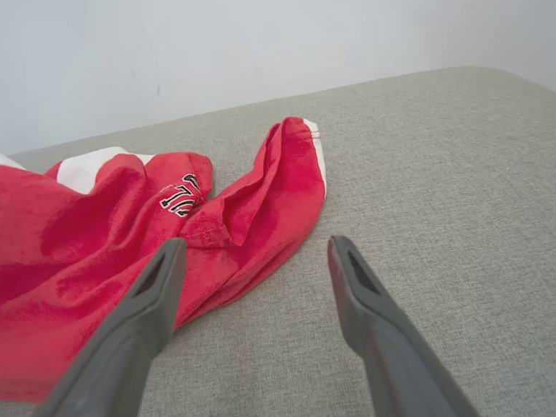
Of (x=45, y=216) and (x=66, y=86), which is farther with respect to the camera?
(x=66, y=86)

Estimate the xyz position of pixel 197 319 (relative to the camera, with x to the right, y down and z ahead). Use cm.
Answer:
(-4.7, 6.5, 20.0)

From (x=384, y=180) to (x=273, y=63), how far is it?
43.6cm

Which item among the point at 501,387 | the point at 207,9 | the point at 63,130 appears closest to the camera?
the point at 501,387

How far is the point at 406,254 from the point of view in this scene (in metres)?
0.213

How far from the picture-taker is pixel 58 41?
1.906 feet

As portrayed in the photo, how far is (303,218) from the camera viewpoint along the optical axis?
23.4 centimetres

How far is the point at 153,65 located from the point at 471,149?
528 mm

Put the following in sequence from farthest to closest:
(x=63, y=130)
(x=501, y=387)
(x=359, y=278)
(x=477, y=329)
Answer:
(x=63, y=130) → (x=477, y=329) → (x=501, y=387) → (x=359, y=278)

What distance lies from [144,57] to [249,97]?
0.187 meters

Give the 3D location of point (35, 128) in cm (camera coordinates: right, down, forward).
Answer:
(-45.0, -14.9, 64.9)

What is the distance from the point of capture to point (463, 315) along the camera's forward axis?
18.0cm

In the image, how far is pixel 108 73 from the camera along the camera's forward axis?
0.614m

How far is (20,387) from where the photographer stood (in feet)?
0.569

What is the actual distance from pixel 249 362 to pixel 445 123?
0.280 metres

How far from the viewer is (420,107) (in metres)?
0.370

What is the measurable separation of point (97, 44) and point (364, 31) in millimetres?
444

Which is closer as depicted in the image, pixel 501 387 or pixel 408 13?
pixel 501 387

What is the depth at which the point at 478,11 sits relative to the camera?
0.612m

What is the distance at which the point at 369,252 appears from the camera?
218 mm

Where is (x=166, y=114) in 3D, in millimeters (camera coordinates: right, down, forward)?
(-204, -172, 656)

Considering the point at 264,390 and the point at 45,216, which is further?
the point at 45,216

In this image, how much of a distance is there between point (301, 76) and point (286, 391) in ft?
1.901
